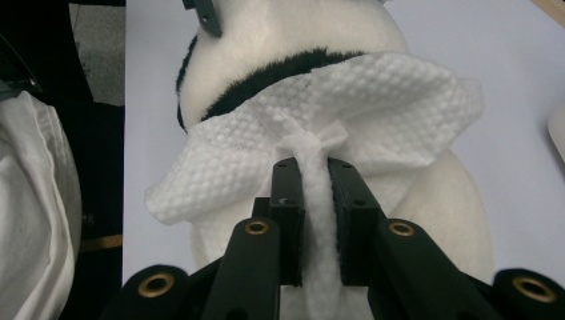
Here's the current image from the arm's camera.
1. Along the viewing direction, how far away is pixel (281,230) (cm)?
7.4 cm
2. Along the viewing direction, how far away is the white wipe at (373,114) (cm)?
10.7 cm
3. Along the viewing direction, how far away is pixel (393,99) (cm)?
10.0 cm
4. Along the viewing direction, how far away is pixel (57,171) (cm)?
27.9 cm
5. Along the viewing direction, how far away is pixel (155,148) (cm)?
24.0 cm
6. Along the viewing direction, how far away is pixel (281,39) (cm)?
13.7 cm
